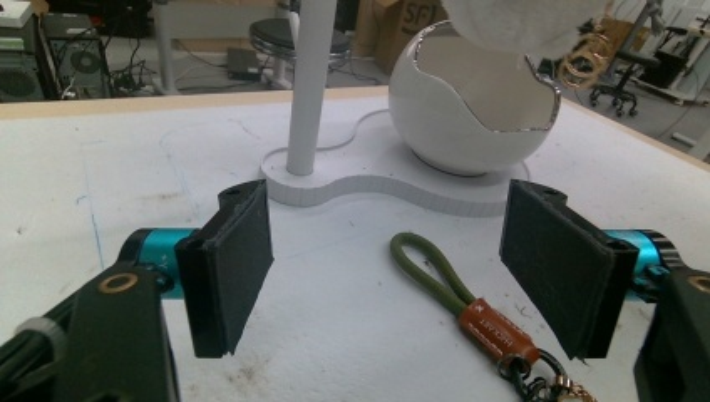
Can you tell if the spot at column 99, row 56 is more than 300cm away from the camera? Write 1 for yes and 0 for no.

0

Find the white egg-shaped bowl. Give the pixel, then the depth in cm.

column 473, row 118, 24.8cm

